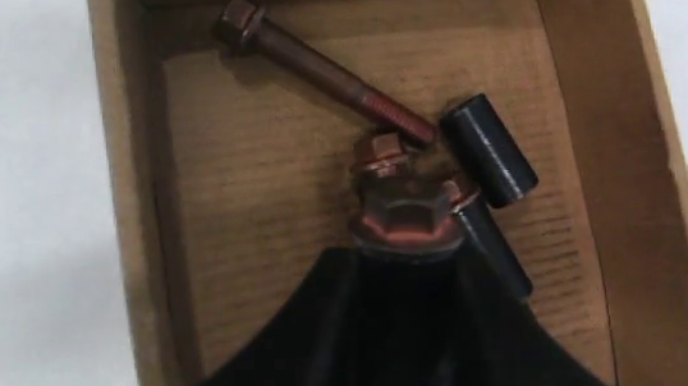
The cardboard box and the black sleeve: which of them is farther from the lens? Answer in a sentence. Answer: Of the cardboard box and the black sleeve, the camera is farther from the black sleeve.
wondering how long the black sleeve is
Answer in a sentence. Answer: In the real world, the longest dimension of the black sleeve is about 34 mm.
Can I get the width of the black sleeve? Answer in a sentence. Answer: The width of the black sleeve is 17 mm.
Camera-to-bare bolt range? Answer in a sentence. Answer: The z-distance from the camera to the bare bolt is 182 mm.
